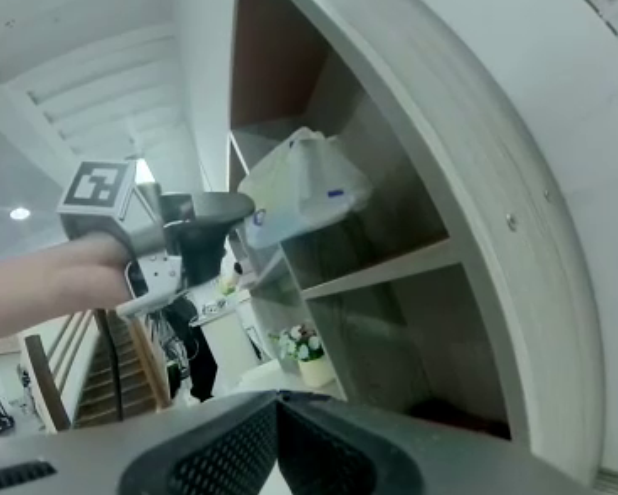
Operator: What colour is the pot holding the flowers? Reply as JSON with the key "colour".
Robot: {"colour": "yellow"}
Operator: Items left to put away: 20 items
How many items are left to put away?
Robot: 20 items
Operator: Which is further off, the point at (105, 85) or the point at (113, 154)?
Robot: the point at (113, 154)
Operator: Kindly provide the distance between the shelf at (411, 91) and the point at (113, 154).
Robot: approx. 2.93 metres
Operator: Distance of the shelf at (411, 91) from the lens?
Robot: approx. 0.11 metres
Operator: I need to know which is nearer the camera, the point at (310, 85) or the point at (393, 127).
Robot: the point at (393, 127)
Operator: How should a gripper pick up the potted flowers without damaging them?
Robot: Grip the pot gently, keeping it upright.
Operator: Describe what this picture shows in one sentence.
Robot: A tilted wrist-camera view of an indoor space shows a pale plastic package in a shelving unit, a hand holding a device with a black-and-white square marker, a pot of flowers and a wooden staircase.
